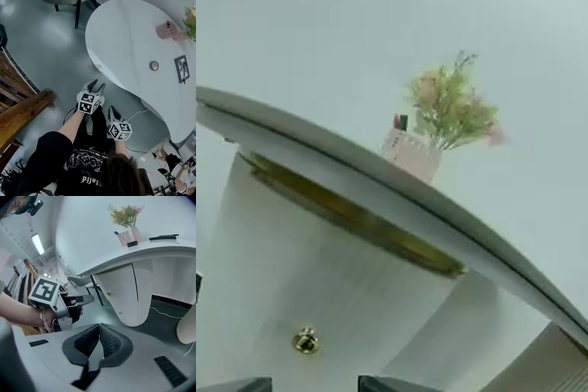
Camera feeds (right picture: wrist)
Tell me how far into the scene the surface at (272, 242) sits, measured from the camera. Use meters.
0.185 m

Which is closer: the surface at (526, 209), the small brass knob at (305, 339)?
the small brass knob at (305, 339)

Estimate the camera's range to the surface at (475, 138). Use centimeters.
60.4 cm

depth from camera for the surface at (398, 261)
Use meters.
0.204 m

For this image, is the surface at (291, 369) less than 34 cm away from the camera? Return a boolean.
true

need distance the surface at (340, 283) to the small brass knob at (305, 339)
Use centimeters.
7.3 cm

